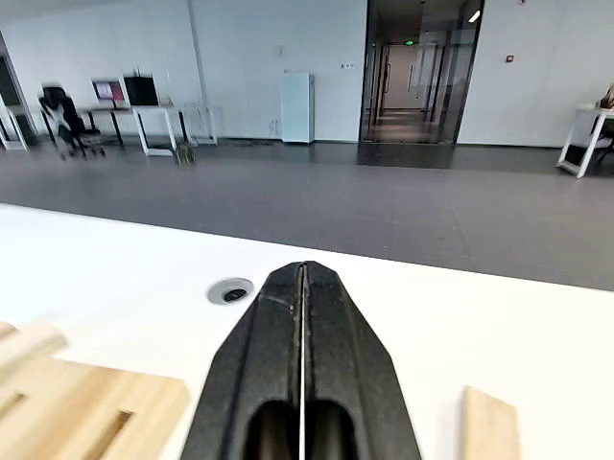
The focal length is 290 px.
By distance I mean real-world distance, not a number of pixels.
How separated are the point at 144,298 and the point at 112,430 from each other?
0.556 feet

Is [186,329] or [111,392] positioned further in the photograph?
[186,329]

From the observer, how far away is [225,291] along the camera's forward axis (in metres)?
0.34

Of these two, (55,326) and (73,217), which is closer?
(55,326)

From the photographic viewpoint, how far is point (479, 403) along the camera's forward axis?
0.706 feet

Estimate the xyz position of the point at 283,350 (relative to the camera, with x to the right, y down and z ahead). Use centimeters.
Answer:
(-0.5, 2.1, 6.1)

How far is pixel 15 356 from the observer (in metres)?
0.23

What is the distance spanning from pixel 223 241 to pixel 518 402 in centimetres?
38.3

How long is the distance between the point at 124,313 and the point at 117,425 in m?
0.15

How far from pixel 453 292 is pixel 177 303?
1.020 feet

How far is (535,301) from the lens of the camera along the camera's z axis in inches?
12.60

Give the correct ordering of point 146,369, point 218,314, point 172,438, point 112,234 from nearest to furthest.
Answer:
point 172,438 → point 146,369 → point 218,314 → point 112,234

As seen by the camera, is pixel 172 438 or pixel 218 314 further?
pixel 218 314

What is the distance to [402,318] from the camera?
29.9 cm

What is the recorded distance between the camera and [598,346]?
26.5 centimetres

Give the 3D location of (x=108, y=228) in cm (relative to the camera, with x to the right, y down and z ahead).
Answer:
(-33.0, -3.2, 48.9)

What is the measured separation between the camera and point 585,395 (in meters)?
0.22

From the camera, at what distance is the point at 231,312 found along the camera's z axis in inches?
12.15

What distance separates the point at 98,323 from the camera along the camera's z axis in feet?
0.97

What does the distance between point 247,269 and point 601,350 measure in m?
0.37

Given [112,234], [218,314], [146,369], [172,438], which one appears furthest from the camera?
[112,234]

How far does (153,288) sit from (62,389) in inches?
5.91

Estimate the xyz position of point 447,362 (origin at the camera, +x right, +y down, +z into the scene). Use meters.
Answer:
(0.122, 0.099, 0.250)
